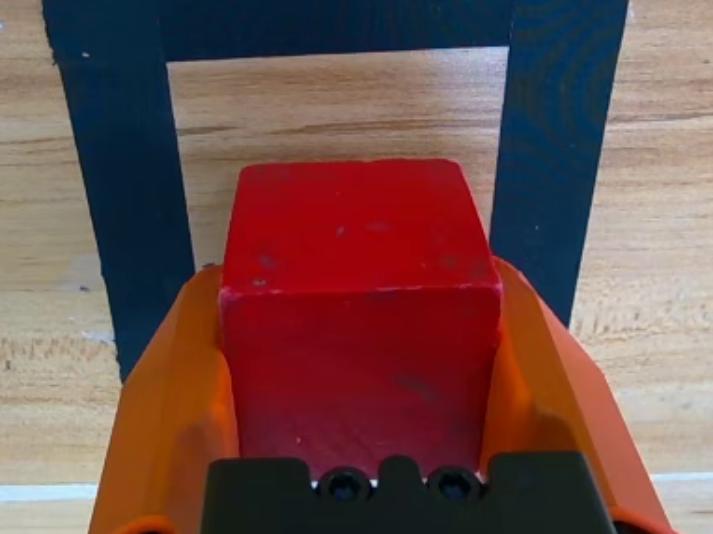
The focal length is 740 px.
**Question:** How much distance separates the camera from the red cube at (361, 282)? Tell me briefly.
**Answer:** Somewhere near 10.5 centimetres.

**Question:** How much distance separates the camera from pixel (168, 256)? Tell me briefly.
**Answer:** Somewhere near 15.2 centimetres.

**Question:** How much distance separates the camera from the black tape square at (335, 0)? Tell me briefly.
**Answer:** Somewhere near 12.7 centimetres.

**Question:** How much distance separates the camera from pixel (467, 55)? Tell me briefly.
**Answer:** Somewhere near 13.4 centimetres.

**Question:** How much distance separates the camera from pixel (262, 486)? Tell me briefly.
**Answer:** Somewhere near 7.6 centimetres.

